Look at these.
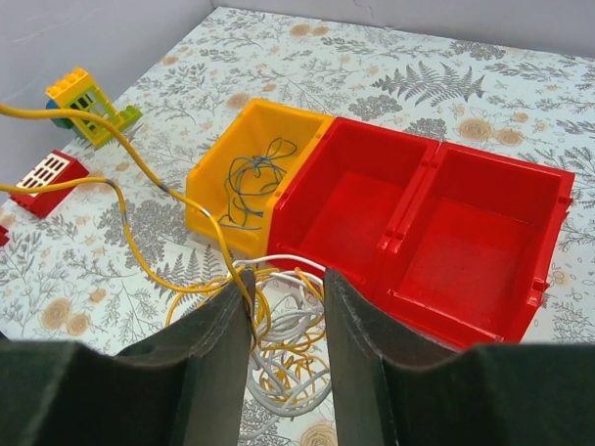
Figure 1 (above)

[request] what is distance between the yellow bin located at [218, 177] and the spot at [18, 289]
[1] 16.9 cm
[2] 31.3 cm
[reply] [2]
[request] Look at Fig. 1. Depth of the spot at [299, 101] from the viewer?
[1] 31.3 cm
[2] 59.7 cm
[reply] [2]
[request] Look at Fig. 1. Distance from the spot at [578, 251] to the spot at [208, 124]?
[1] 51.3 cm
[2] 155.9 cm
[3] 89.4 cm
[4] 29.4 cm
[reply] [1]
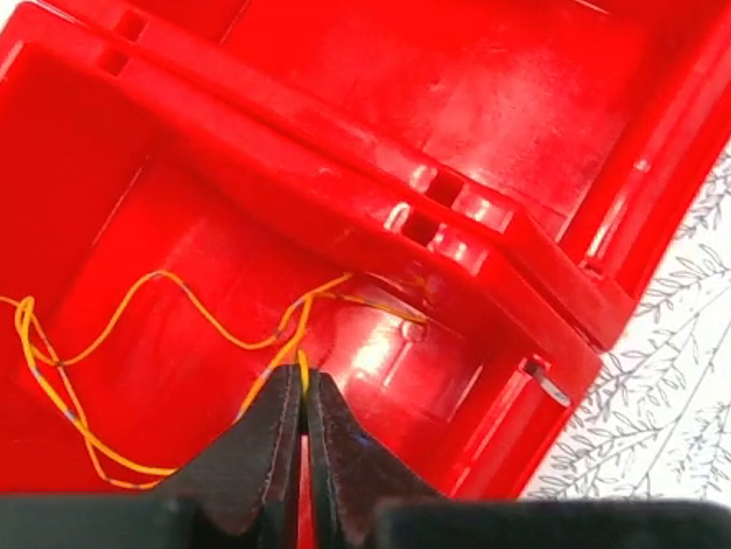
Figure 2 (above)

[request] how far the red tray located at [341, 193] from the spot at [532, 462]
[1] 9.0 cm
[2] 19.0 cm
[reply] [1]
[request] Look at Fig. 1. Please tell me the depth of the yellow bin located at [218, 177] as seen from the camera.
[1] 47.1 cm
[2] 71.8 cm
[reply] [1]
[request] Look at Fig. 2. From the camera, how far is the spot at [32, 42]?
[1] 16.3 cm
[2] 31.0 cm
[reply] [1]
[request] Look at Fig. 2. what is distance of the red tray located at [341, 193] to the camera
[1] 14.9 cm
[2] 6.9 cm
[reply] [1]
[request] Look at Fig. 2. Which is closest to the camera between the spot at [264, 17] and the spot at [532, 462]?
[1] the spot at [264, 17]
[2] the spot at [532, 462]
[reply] [2]
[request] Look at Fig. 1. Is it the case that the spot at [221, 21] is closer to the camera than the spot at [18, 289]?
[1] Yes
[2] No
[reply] [2]
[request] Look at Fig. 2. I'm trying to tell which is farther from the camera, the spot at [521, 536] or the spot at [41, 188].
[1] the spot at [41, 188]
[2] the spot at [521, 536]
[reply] [1]
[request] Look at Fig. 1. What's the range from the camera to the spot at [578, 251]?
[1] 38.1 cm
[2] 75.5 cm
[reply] [1]
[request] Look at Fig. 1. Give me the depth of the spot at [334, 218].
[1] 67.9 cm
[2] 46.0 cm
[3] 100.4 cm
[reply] [2]
